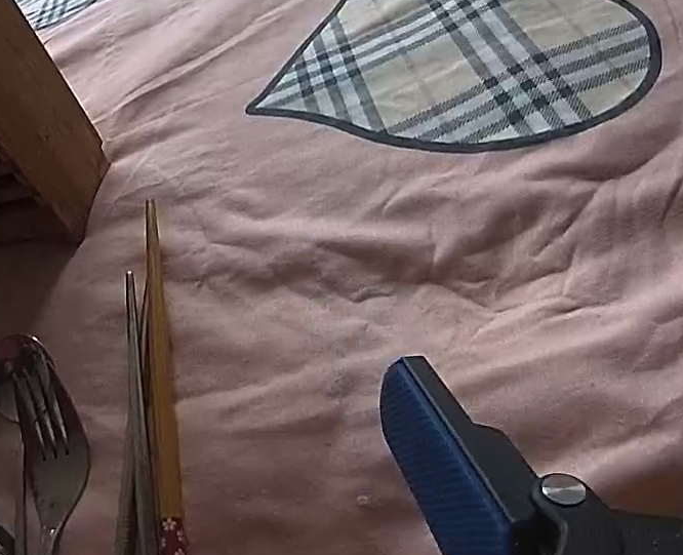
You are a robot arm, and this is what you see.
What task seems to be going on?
The gripper may be about to pick up or sort the utensils, though it isn't holding anything visible yet.
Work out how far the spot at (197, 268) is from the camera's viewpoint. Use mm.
251 millimetres, roughly.
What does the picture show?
A gripper finger with a blue ridged pad is over a pink cloth with a plaid heart-like patch, with chopsticks, a fork and other metal cutlery at the left and a wooden object in the upper left.
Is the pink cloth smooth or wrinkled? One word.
Wrinkled
